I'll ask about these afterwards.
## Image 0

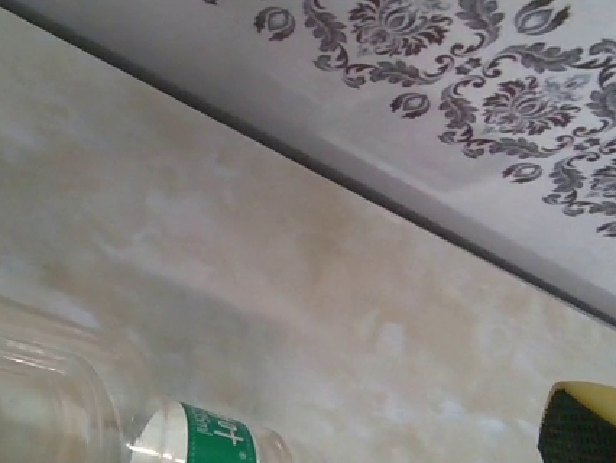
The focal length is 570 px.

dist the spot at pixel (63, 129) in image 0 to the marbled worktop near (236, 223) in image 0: 68mm.
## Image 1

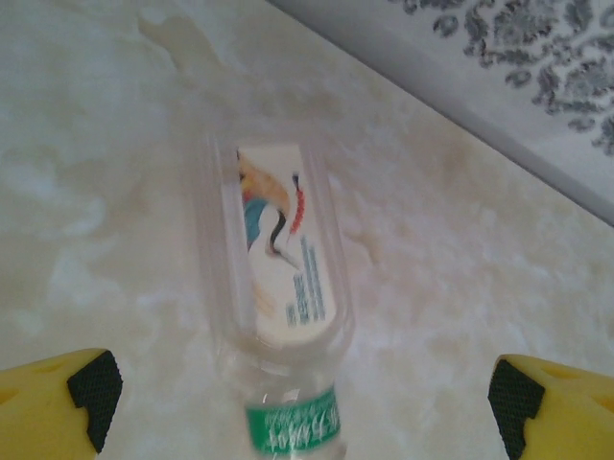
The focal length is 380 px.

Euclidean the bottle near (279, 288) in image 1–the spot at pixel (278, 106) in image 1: 113mm.
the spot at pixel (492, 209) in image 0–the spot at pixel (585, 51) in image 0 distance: 97mm.
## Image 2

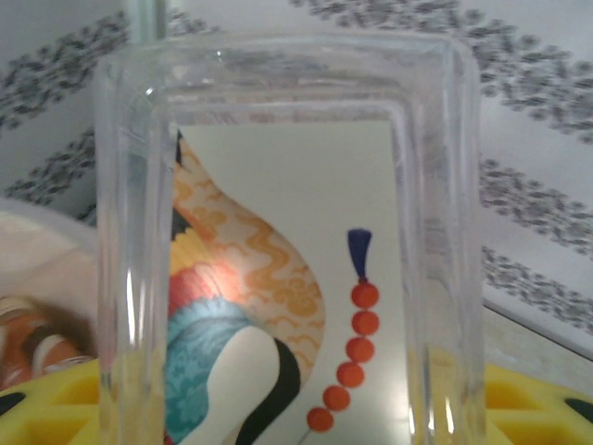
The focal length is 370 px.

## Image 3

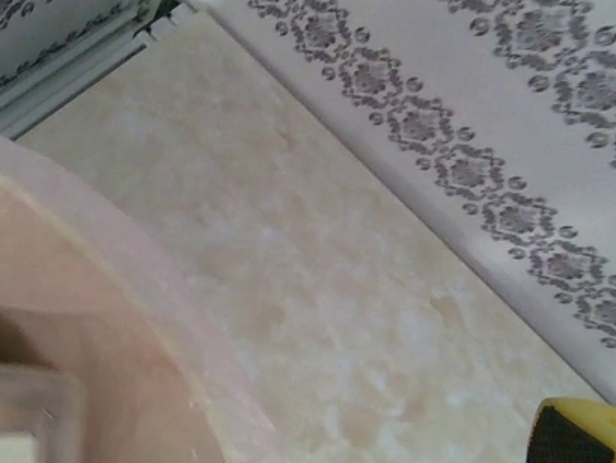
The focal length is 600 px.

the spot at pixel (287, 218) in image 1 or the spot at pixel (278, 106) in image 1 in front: The spot at pixel (287, 218) in image 1.
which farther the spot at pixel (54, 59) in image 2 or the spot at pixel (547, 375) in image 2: The spot at pixel (547, 375) in image 2.
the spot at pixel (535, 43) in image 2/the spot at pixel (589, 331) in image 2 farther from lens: The spot at pixel (589, 331) in image 2.
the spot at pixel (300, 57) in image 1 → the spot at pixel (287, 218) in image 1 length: 118mm.
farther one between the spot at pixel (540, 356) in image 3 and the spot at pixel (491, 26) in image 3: The spot at pixel (540, 356) in image 3.
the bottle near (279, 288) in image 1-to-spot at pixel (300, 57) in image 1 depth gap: 68mm.
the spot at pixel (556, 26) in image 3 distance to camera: 418mm.
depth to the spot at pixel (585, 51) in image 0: 178mm.
